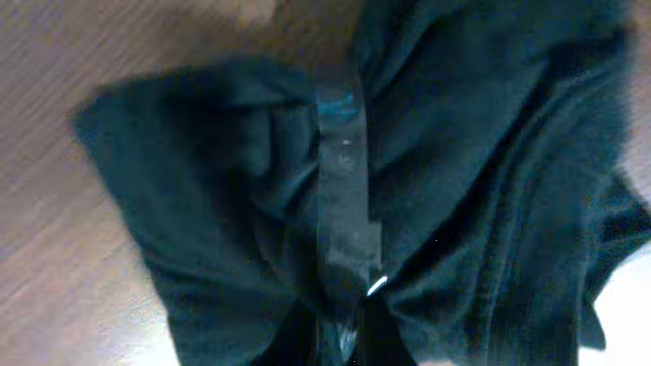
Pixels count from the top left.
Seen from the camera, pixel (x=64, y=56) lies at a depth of 0.116 meters.
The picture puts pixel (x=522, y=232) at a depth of 0.136 meters.
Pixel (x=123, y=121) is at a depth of 0.119 meters.
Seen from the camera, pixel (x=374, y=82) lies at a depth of 0.117 meters.
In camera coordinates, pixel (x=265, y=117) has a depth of 0.119 meters.
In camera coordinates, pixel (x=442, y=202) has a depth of 0.130 meters.
